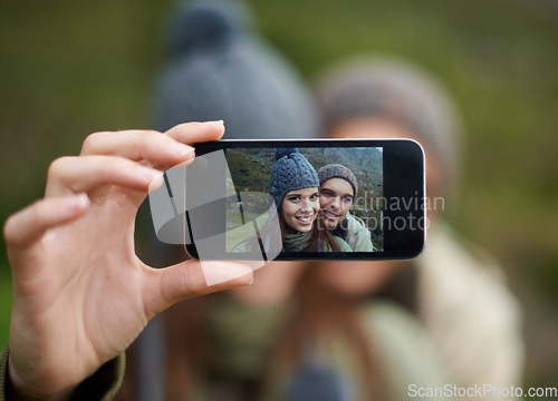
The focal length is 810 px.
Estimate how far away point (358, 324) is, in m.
1.107
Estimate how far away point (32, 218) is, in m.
0.607
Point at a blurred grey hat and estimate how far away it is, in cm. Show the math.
Pixel: (394, 103)
Opposite edges: (325, 71), (460, 134)
Apparent span = √((460 - 325)² + (134 - 71)²) = 149 px
True span ≈ 22.0 cm
Distance from the camera = focal length × true span / apparent span = 810 × 22.0 / 149 = 119.6 cm
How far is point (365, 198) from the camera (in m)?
0.713
